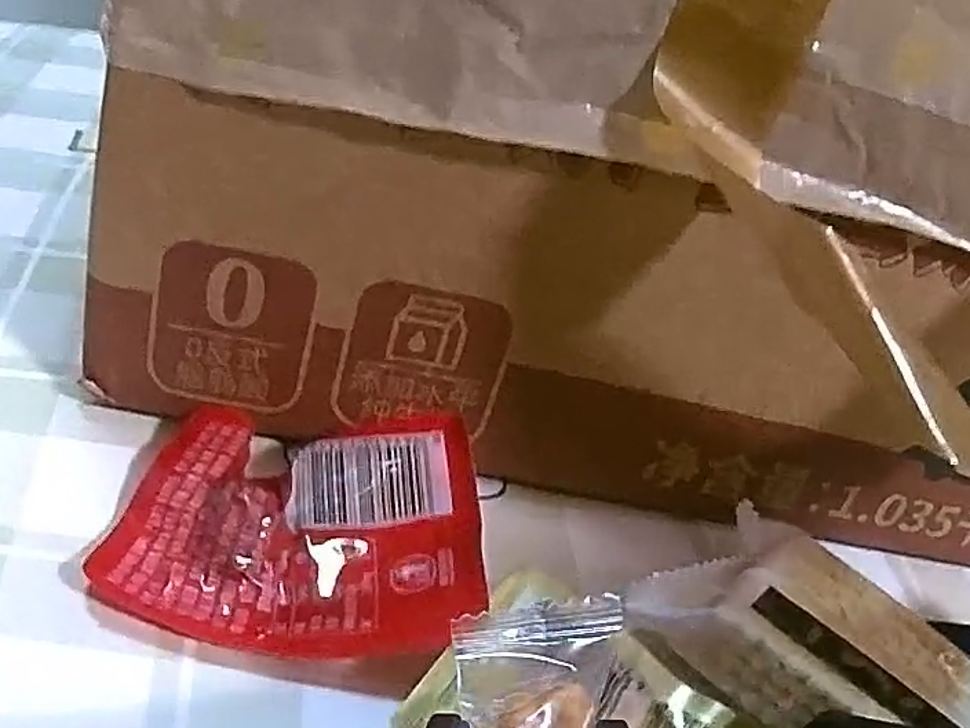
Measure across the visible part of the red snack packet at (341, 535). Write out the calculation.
Actual size ≈ 7.8 cm
Opposite edges: (115, 526), (480, 542)
Apparent size = √((480 − 115)² + (542 − 526)²) = 365 px
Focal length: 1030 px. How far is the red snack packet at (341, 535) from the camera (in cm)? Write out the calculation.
Distance from the camera = focal length × actual size / apparent size = 1030 × 7.8 / 365 = 22.0 cm
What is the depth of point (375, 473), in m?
0.227
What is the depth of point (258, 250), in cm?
20.9
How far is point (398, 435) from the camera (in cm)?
23.3
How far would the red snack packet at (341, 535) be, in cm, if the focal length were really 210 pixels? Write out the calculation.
Distance from the camera = focal length × actual size / apparent size = 210 × 7.8 / 365 = 4.5 cm
